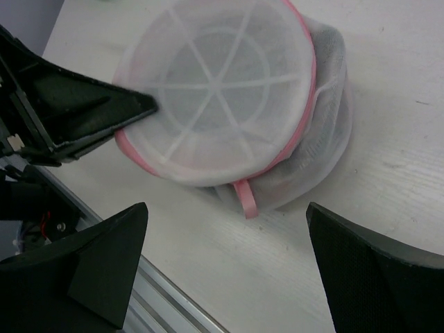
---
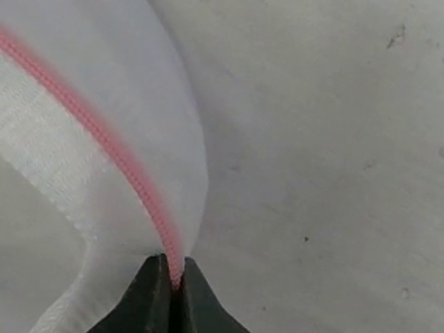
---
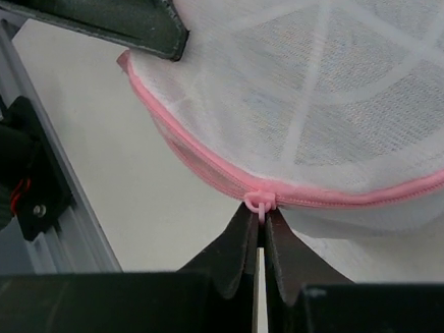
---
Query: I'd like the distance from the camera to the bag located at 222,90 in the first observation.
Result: It's 8.2 inches away.
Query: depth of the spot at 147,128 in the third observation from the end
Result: I'd estimate 8.5 inches.
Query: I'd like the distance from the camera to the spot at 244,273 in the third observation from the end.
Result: 11.0 inches.
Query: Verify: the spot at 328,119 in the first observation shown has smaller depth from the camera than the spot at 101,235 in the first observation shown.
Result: no
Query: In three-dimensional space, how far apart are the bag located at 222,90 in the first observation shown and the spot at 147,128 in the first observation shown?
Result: Estimated: 2.6 inches.
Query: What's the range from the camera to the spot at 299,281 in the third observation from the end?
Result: Roughly 9.9 inches.
